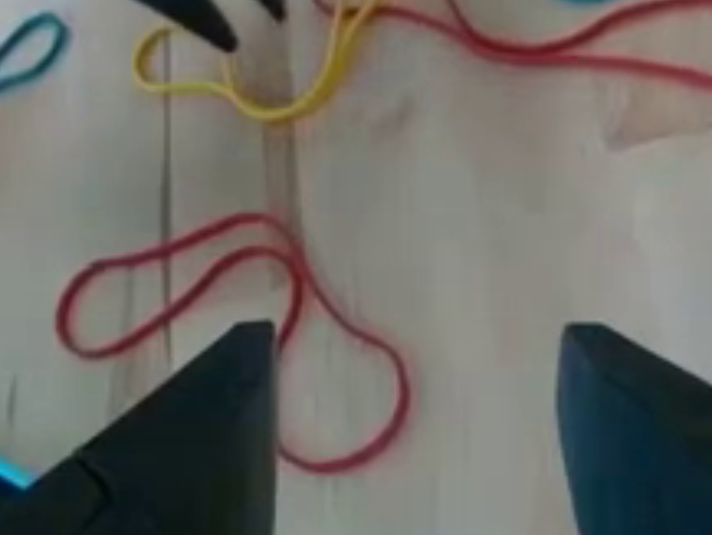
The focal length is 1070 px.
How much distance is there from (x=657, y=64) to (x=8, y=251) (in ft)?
0.690

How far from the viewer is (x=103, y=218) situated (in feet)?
1.096

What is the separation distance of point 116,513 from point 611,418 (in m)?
0.044

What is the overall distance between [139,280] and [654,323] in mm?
151

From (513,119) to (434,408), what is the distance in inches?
3.20

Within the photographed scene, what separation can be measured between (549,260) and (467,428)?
0.152 feet

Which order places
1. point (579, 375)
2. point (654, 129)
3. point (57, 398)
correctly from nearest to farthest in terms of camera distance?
point (579, 375)
point (654, 129)
point (57, 398)

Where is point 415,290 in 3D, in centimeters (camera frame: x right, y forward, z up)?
(1.5, 28.1, -0.5)

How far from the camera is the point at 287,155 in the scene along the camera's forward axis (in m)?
0.315

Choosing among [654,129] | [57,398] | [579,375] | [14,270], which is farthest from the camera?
[14,270]

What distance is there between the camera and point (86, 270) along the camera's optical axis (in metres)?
0.329

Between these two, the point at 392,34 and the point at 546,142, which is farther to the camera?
the point at 392,34

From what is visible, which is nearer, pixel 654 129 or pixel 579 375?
pixel 579 375

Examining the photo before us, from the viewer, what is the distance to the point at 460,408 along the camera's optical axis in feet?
0.864

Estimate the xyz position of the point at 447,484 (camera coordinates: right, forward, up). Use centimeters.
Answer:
(2.1, 25.8, -5.1)

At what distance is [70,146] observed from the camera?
35.3 centimetres

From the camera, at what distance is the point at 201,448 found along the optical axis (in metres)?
0.077

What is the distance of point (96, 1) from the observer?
1.236 feet

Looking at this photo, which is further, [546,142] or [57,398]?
[57,398]

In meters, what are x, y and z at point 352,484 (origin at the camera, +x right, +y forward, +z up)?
(-0.001, 0.267, -0.053)

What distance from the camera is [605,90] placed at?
281mm

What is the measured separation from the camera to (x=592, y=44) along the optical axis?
0.288 meters

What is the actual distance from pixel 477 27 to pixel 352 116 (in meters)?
0.044
